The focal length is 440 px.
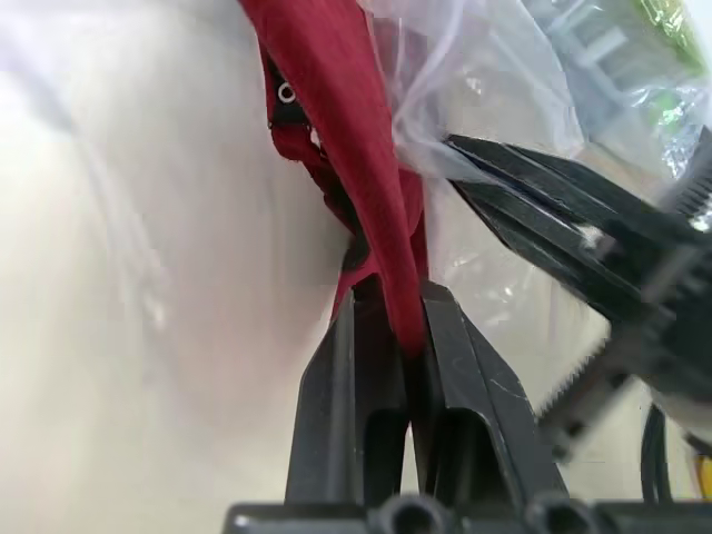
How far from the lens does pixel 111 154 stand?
0.513ft

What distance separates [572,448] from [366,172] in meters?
0.114

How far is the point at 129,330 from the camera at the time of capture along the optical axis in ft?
0.478

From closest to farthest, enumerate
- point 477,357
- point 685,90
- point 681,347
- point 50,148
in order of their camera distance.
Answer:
1. point 477,357
2. point 681,347
3. point 50,148
4. point 685,90

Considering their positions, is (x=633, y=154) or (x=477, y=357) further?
(x=633, y=154)

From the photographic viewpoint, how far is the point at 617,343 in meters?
0.113

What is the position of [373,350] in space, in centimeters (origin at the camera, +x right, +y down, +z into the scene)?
(0.3, 1.3, 6.8)

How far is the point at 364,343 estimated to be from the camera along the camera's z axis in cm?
6.9

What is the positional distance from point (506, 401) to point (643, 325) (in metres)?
0.071

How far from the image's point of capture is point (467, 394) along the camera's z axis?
0.062 m

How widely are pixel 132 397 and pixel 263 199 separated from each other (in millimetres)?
93

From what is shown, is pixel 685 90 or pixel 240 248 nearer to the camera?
pixel 240 248

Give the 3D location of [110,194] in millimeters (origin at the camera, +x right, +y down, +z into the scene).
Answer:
(-86, -26, 153)

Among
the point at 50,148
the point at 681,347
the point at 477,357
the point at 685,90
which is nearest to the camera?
the point at 477,357

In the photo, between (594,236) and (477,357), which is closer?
(477,357)

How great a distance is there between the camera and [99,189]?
0.496ft

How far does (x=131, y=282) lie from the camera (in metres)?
0.150

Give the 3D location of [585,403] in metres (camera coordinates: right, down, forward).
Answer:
(0.064, 0.038, 0.121)

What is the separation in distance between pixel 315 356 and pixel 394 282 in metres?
0.017

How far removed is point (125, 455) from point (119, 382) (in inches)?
0.90

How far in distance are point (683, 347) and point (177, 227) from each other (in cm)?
16.3

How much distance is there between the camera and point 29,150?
0.140 meters

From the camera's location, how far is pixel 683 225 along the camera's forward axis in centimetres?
10.8
